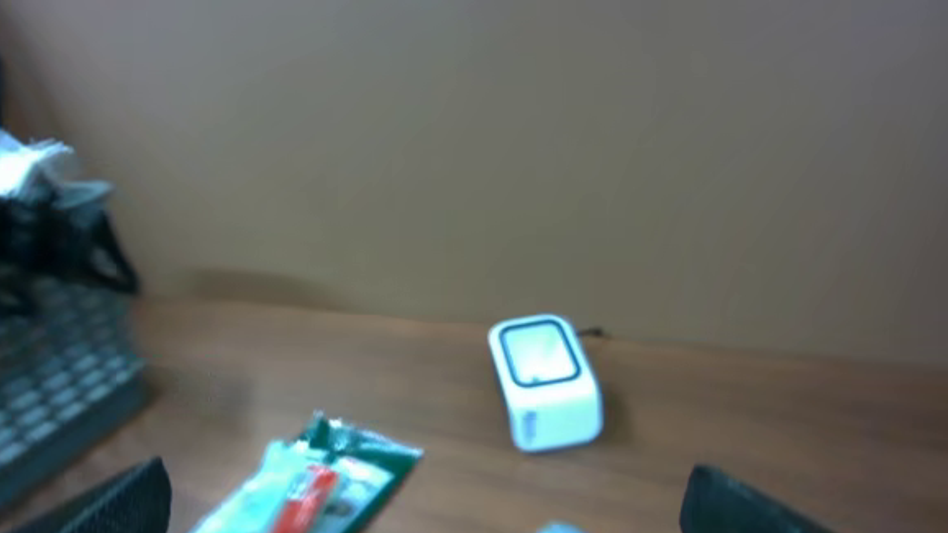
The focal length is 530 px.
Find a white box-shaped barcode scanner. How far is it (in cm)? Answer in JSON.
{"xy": [550, 387], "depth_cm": 52.5}
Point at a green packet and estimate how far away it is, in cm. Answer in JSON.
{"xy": [371, 460], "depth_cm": 54.2}
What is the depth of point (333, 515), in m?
0.47
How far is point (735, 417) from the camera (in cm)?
53.9
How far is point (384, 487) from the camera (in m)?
0.51
